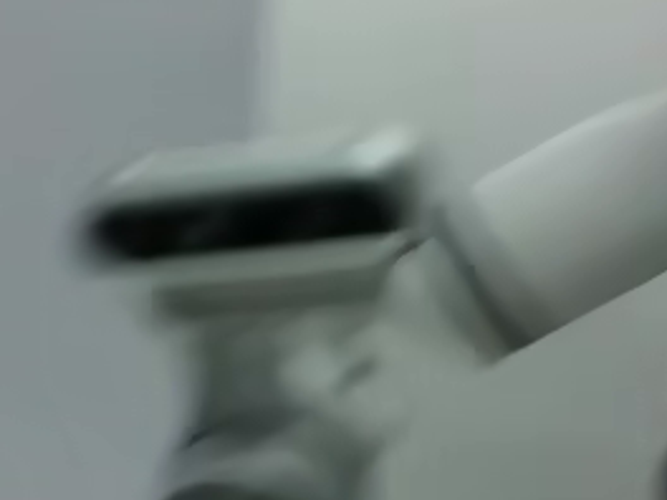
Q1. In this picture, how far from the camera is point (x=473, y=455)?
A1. 246.1 cm

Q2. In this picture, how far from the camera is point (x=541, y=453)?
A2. 246.4 cm

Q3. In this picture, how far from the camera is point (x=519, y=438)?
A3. 246.1 cm

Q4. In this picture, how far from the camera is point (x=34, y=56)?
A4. 83.6 cm

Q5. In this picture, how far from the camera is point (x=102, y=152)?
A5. 84.2 cm

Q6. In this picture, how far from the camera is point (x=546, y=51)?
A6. 214.5 cm

